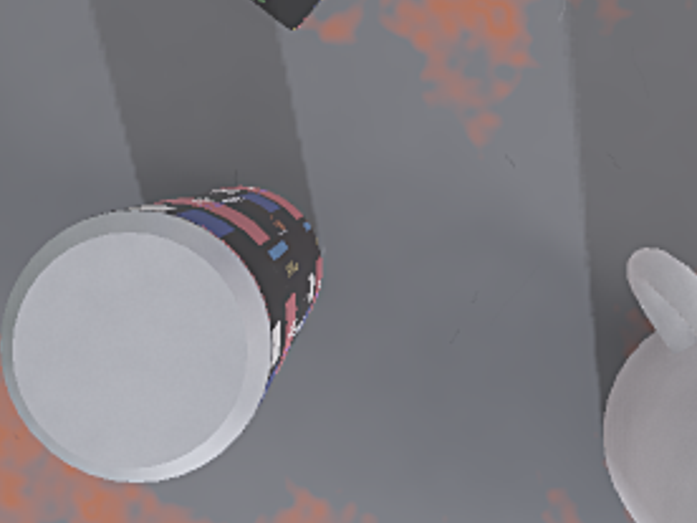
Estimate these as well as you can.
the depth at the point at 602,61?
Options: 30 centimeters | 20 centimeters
30 centimeters
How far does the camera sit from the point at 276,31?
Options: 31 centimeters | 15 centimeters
31 centimeters
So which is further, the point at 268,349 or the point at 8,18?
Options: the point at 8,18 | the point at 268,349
the point at 8,18
